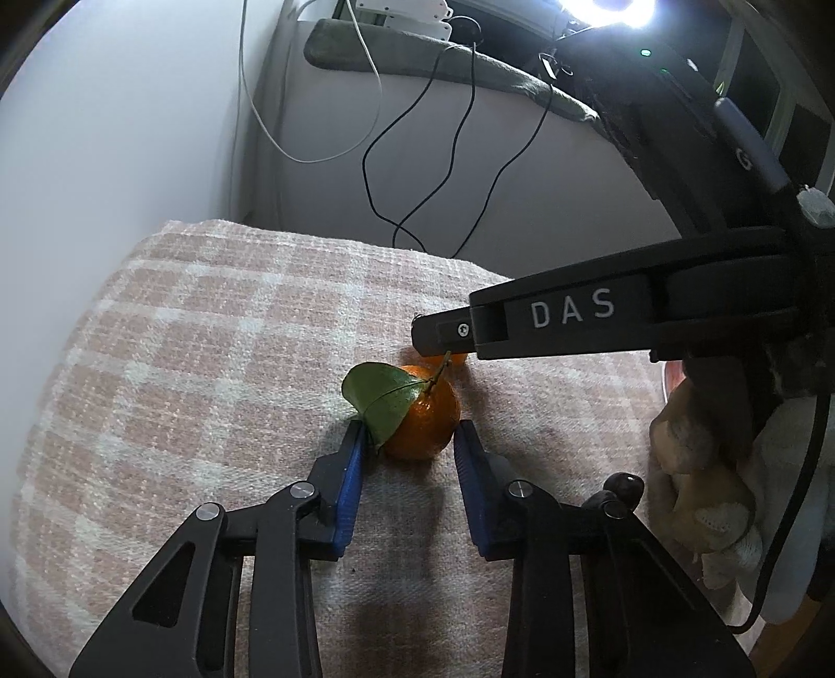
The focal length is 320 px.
max dimension of the tangerine seen at [424, 432]	0.033 metres.
depth at the tangerine seen at [424, 432]	0.113 metres.
